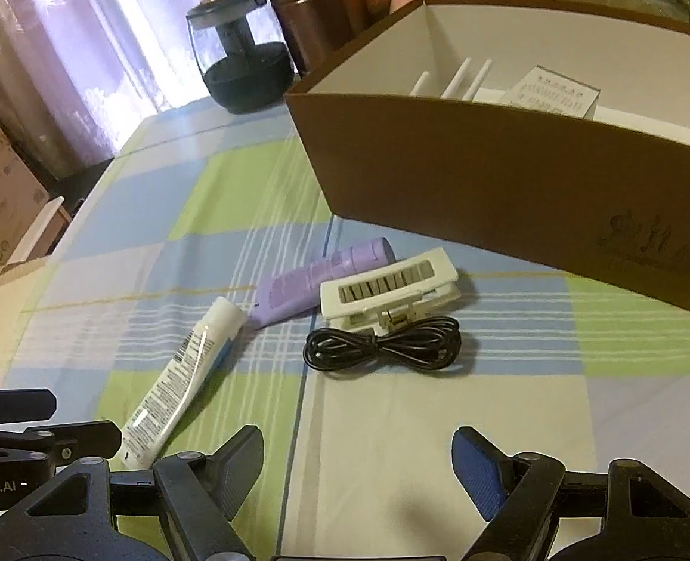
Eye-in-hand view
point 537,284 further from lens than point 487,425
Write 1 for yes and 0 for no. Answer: 1
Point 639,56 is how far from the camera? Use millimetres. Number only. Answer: 316
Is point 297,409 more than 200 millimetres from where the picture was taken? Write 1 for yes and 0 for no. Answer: 1
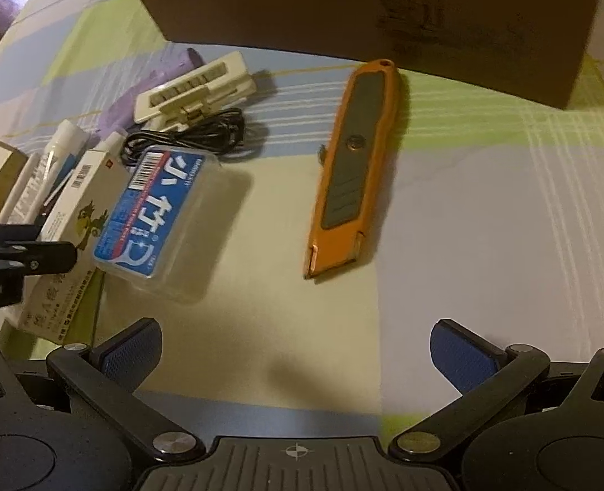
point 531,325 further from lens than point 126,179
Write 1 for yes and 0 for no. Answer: 0
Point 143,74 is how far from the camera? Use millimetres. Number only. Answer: 332
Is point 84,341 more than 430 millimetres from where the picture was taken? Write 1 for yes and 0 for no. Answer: 0
